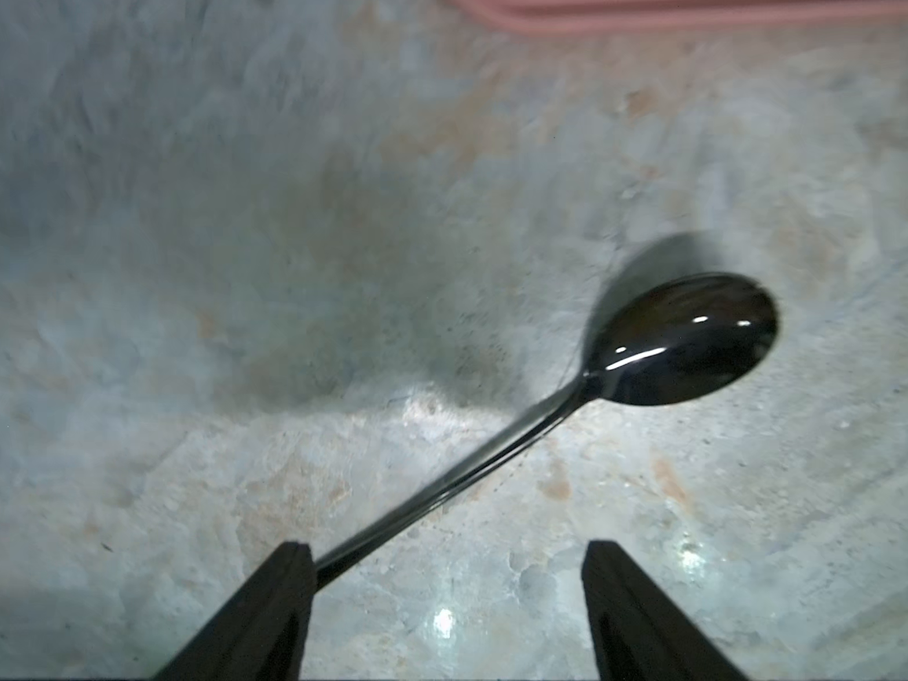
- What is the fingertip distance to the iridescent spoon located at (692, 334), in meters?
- Roughly 0.092 meters.
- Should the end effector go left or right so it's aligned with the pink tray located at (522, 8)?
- Right.
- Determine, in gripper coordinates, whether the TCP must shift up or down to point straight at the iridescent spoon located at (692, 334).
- Up.
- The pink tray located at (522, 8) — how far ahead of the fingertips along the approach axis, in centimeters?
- Roughly 7.1 centimeters.
